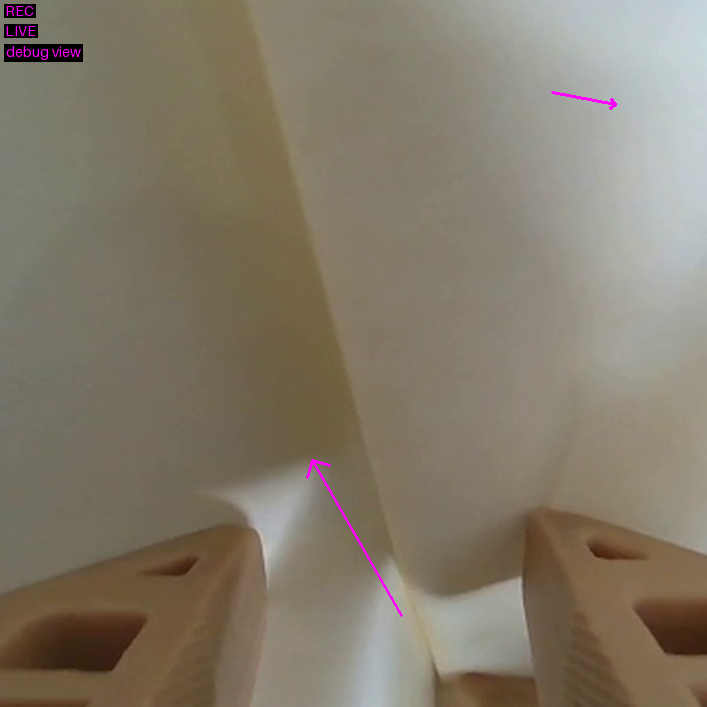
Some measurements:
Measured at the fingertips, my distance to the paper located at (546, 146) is 52 millimetres.
